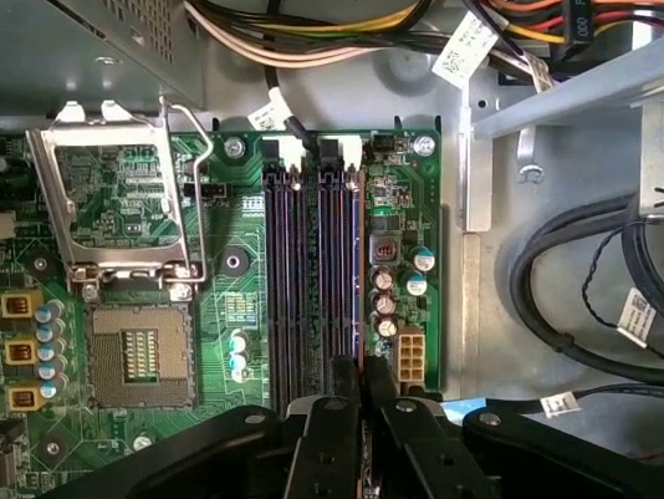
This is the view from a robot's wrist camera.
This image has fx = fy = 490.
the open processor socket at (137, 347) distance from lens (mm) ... 192
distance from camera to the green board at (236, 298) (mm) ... 192
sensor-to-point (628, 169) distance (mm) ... 203
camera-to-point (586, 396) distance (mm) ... 213
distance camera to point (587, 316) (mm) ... 212
